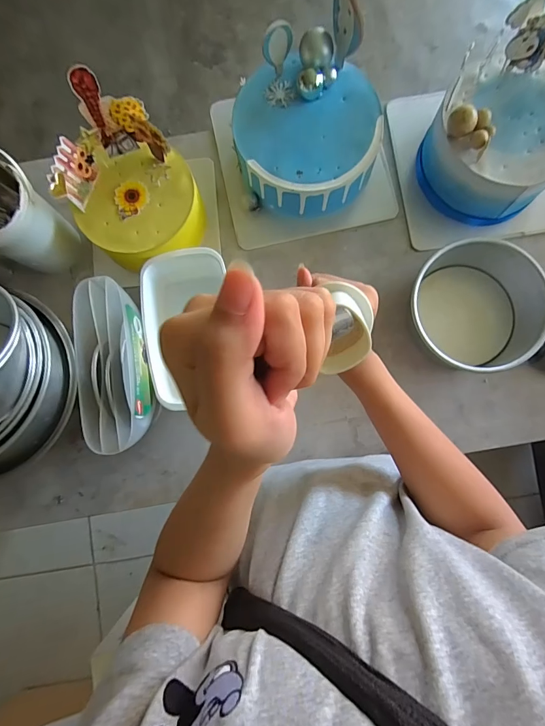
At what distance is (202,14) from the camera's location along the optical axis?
1440mm

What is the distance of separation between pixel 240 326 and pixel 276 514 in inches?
10.88

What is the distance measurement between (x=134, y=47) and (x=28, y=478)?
1620 mm

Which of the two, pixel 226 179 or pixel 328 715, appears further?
pixel 226 179

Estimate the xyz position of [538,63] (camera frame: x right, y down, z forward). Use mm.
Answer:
(361, -406, 497)

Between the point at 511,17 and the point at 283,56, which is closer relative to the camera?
the point at 511,17

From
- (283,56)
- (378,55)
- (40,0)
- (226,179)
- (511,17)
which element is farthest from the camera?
(40,0)

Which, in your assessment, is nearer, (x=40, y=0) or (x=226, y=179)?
(x=226, y=179)

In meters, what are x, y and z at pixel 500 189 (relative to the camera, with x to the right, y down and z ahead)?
(0.313, -0.238, 0.499)

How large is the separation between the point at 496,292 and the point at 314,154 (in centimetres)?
34.3

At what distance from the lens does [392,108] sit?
24.61 inches

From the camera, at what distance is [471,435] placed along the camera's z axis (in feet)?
1.790

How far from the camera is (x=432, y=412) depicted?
555mm

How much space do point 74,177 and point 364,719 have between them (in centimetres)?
62.6

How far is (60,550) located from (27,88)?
1569 millimetres

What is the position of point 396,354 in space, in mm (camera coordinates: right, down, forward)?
(195, -13, 568)

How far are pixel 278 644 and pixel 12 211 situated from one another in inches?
22.28

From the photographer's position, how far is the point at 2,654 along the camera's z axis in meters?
1.169

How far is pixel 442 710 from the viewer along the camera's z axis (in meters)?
0.152

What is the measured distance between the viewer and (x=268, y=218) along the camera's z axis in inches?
24.07

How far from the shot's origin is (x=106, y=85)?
4.429 feet

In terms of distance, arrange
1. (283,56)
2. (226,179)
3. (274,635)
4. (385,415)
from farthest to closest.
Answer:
(226,179) → (283,56) → (385,415) → (274,635)

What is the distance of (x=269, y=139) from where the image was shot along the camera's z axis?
1.774ft
